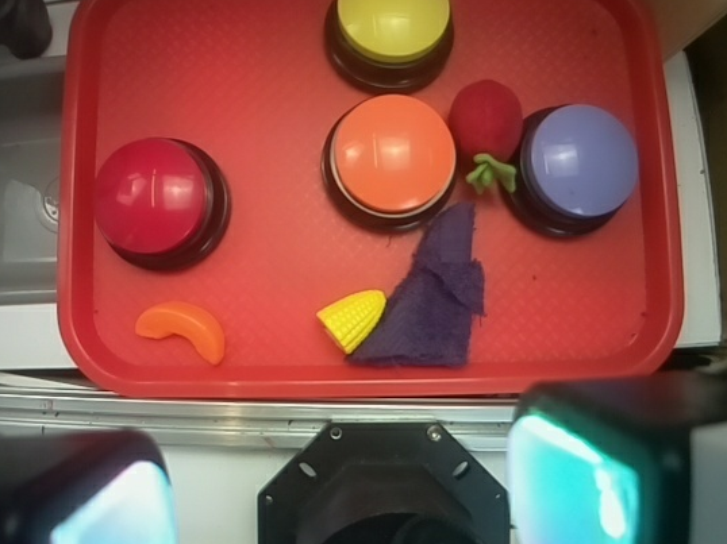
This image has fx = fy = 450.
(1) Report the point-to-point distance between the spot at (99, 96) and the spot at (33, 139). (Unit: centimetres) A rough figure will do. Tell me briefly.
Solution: About 6 centimetres.
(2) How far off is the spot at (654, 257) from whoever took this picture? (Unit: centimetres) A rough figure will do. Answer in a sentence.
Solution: It's about 30 centimetres away.
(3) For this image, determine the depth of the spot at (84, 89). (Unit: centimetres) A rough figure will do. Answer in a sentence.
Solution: I'd estimate 29 centimetres.
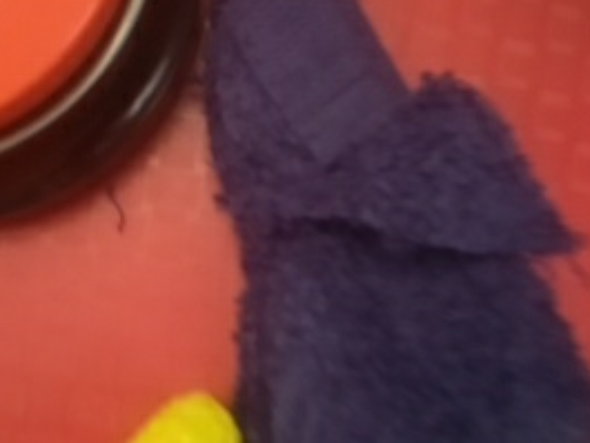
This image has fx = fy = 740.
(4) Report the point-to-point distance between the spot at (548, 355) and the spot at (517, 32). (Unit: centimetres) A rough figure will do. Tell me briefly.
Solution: About 6 centimetres.
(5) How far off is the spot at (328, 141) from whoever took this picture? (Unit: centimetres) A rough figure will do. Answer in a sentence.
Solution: It's about 12 centimetres away.
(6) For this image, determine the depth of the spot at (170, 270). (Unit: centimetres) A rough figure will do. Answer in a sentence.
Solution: I'd estimate 13 centimetres.
